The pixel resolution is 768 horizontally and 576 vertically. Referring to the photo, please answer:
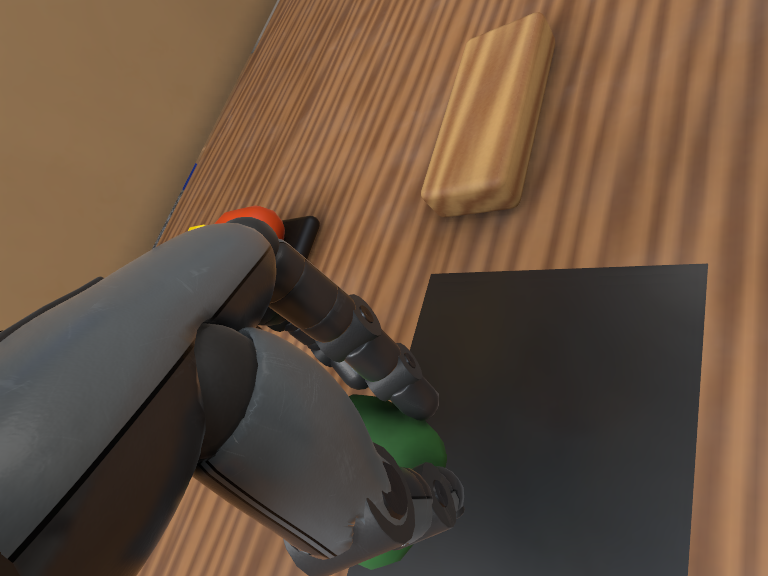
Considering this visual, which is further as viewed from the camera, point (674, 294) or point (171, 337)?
point (674, 294)

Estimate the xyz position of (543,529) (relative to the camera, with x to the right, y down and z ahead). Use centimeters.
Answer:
(6.8, 10.3, 20.3)

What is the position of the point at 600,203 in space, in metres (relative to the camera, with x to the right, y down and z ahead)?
(0.116, -0.045, 0.256)

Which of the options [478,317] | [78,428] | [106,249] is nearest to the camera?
[78,428]

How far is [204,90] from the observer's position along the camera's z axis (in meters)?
0.710

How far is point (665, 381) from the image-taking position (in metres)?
0.200

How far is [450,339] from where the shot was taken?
0.909 feet

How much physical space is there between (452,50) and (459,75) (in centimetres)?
9.3

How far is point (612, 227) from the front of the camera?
24.5 centimetres

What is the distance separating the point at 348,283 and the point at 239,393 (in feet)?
0.905

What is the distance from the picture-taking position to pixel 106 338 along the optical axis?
0.069 m

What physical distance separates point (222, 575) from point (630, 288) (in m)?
0.297

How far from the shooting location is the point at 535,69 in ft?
0.992

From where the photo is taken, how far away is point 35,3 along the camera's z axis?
1.822 feet

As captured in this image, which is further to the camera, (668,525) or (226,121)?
(226,121)

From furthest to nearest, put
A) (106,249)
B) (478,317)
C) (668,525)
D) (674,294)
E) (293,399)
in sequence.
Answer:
(106,249) > (478,317) > (674,294) > (668,525) > (293,399)

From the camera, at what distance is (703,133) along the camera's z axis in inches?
9.35

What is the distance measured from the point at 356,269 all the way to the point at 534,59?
0.184 meters

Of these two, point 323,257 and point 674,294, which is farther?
point 323,257

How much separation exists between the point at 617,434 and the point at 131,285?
19.6cm

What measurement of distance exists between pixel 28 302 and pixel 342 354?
55.2 centimetres

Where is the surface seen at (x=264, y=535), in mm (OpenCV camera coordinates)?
(-75, 155, 299)

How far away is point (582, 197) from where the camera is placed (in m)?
0.265
